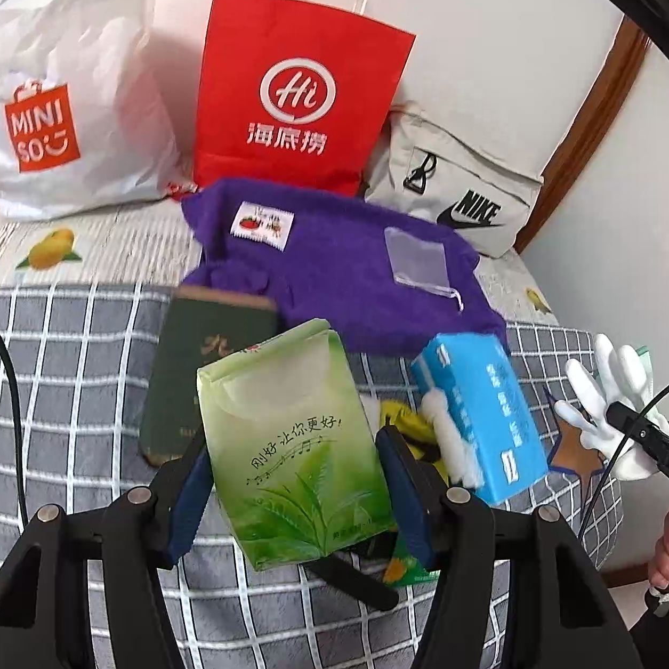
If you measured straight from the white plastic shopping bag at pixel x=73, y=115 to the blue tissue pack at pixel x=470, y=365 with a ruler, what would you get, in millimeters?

431

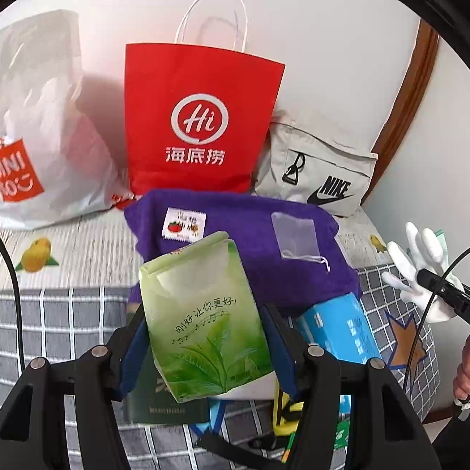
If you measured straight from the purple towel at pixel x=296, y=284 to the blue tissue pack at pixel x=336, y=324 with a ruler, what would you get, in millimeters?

99

